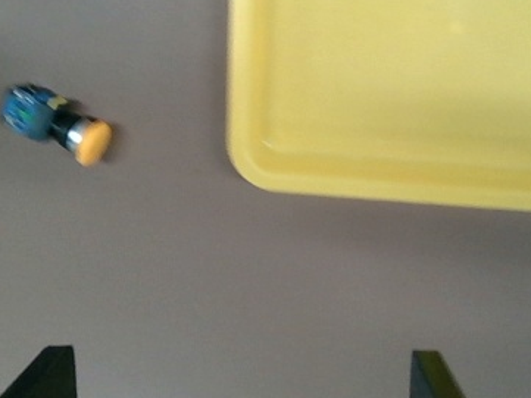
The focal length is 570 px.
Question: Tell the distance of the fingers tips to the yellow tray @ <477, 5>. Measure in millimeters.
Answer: About 344 mm from the yellow tray @ <477, 5>.

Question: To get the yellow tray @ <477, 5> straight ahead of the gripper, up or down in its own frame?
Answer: The gripper should go up.

